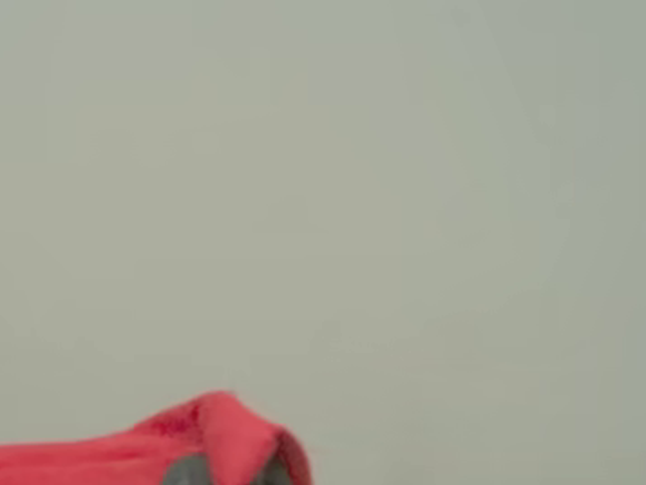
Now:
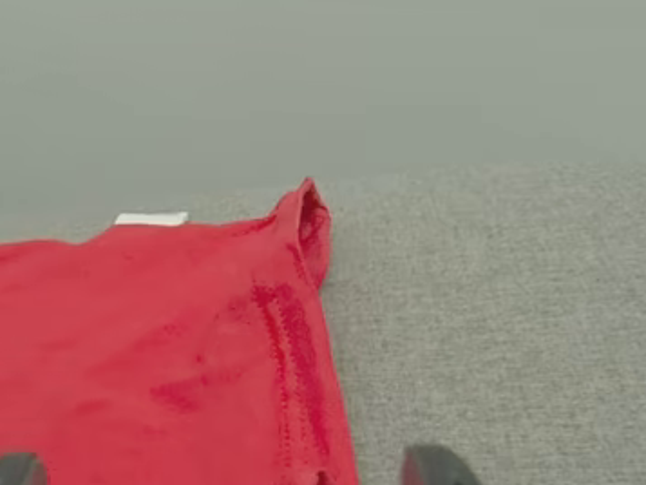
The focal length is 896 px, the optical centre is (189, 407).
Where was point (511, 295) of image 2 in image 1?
out of view
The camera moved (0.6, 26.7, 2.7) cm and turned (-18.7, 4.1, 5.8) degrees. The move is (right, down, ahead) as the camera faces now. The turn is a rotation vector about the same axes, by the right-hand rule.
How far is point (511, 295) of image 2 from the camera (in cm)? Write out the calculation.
Same point in image 1: out of view, so can't triangulate
Depth by eye ≈ 28.6 cm
